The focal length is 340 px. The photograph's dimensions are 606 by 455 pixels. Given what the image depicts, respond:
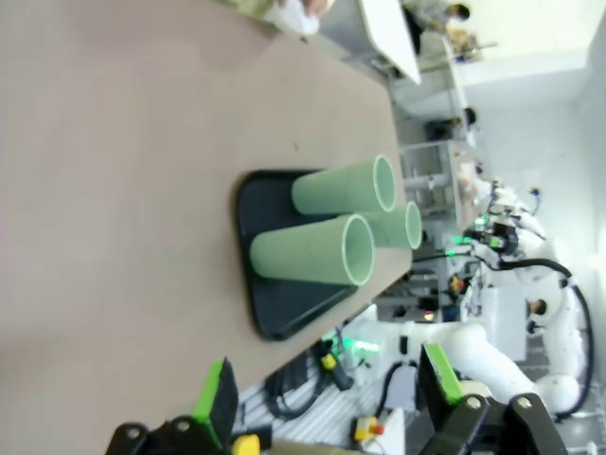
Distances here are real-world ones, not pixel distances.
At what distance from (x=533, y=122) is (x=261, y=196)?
4.709m

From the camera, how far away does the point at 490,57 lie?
3087 mm

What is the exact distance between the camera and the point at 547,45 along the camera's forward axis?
9.500 feet

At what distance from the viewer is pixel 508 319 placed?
2.052 m

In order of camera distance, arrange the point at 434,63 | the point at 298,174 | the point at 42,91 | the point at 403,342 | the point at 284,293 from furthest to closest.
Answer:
the point at 434,63, the point at 403,342, the point at 298,174, the point at 284,293, the point at 42,91

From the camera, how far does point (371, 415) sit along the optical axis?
110.5 cm

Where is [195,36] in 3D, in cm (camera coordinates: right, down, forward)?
(-15.4, -28.2, 42.7)

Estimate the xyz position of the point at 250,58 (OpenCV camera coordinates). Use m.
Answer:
(-0.087, -0.290, 0.523)

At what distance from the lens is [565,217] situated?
3601 mm

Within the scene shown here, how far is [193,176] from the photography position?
1.387ft

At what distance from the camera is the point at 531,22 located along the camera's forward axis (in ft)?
9.686

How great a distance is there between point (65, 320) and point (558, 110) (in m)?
5.133

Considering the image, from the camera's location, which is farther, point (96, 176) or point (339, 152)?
point (339, 152)

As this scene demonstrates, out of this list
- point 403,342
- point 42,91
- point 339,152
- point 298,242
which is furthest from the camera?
point 403,342

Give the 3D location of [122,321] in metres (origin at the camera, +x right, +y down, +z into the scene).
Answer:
(-0.192, 0.095, 0.327)

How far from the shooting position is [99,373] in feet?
0.965

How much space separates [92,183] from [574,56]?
413.7 centimetres

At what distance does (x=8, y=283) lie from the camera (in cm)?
22.9

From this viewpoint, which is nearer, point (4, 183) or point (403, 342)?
point (4, 183)

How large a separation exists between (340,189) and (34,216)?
412 millimetres

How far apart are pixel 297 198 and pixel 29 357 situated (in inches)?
18.03

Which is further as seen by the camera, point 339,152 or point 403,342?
point 403,342

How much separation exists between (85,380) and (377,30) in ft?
4.351
